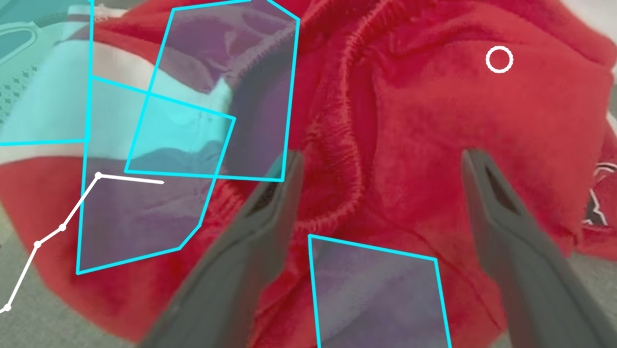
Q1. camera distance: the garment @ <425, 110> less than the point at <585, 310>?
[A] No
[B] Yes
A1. A

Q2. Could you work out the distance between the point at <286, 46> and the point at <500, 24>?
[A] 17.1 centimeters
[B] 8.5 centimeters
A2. B

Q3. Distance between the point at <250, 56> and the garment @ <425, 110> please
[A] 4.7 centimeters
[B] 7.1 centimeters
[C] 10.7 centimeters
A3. B

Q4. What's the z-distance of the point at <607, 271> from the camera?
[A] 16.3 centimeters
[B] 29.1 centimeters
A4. A

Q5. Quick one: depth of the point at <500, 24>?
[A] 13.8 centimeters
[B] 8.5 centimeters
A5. A

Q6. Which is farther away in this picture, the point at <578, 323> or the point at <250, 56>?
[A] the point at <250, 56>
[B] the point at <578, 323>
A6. A

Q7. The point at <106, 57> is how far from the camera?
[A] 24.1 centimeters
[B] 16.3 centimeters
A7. B

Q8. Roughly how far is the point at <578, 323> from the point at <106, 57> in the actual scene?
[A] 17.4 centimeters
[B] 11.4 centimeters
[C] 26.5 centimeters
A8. A

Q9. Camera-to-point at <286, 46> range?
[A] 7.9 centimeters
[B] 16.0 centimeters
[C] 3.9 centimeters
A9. B

